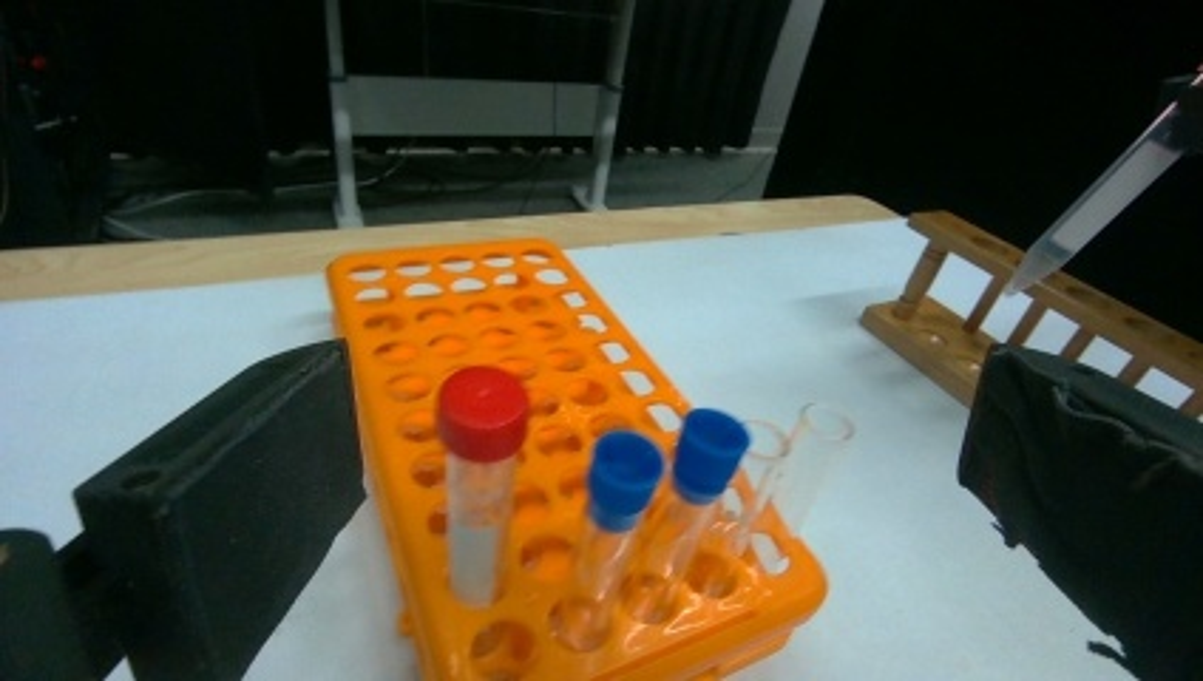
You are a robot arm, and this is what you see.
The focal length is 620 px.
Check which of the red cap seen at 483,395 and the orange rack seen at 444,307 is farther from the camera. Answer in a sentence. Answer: That would be the orange rack.
